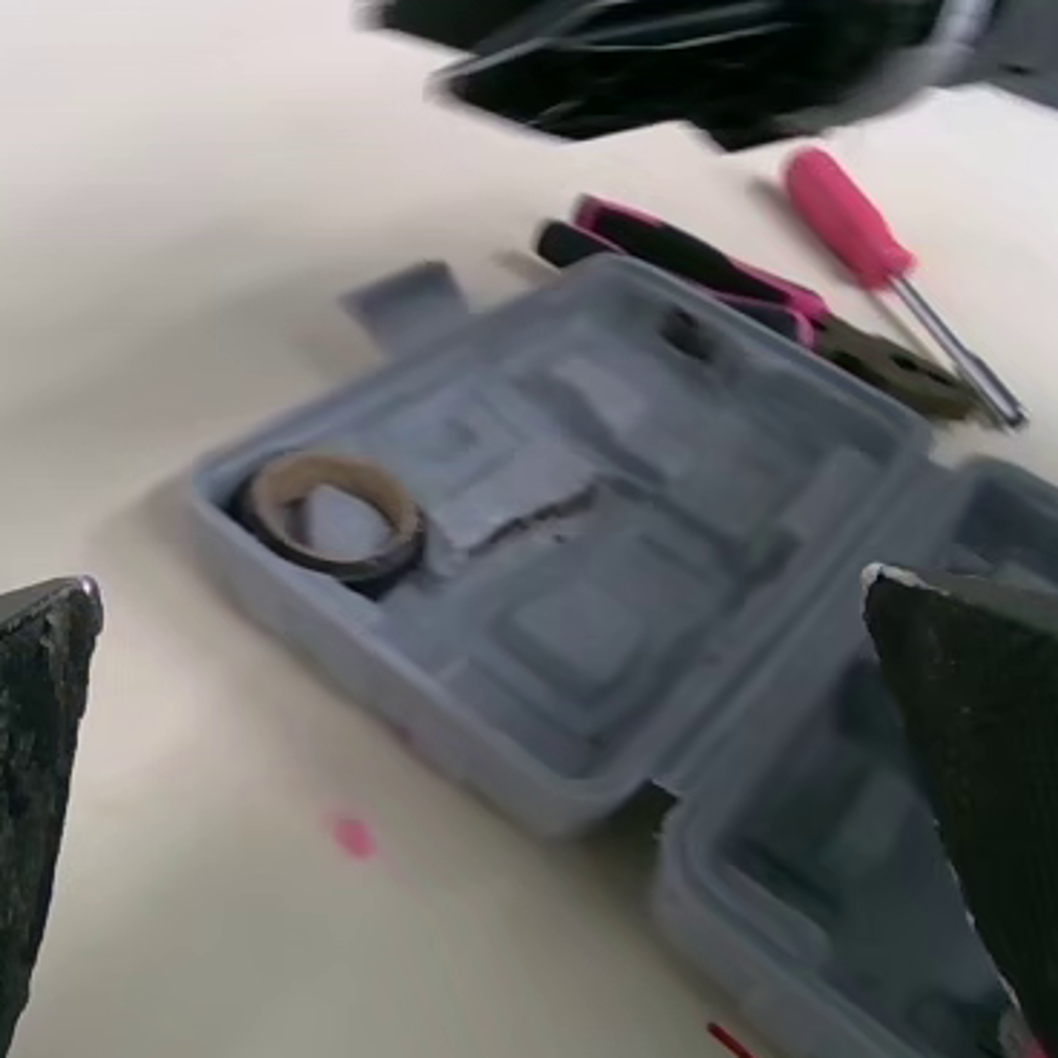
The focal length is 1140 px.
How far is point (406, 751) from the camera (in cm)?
23.2
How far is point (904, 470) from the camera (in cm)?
31.1
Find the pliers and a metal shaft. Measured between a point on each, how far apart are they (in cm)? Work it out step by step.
Pliers: at (602, 225), depth ~ 41.3 cm
Metal shaft: at (973, 369), depth ~ 39.0 cm
Offset across the image ~ 13.5 cm
Depth offset = 41.3 - 39.0 = 2.3 cm
Total distance = sqrt(offset across the image**2 + depth offset**2) = sqrt(13.5**2 + 2.3**2) = 13.7 cm
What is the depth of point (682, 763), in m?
0.217
